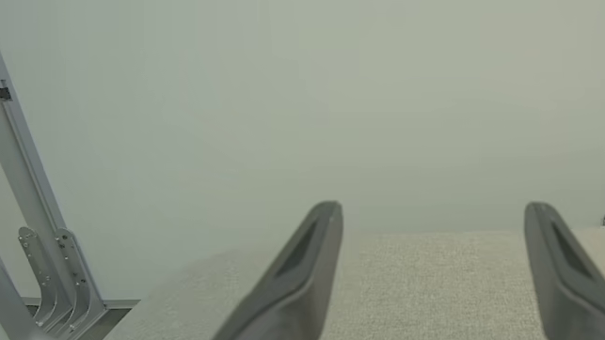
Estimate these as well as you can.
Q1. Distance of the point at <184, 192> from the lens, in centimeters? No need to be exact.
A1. ~88 cm

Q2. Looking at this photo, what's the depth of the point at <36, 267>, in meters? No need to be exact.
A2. ~0.99 m

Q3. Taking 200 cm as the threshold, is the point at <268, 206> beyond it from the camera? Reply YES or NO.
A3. NO

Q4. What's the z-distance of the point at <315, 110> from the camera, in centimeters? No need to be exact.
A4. ~76 cm

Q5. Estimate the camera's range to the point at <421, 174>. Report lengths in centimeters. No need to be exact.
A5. ~74 cm

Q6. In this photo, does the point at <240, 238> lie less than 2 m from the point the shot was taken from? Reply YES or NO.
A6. YES

